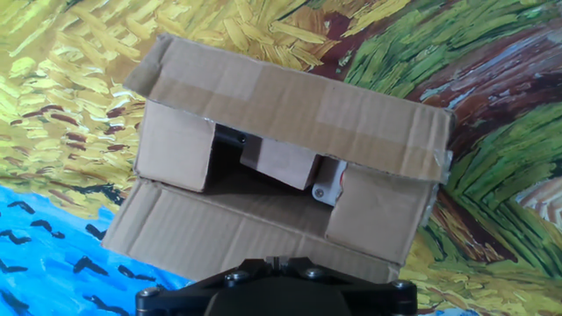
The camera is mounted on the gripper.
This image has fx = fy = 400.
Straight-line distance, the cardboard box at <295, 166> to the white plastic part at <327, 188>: 4.0 centimetres.
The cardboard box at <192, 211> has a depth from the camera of 28.6 centimetres.
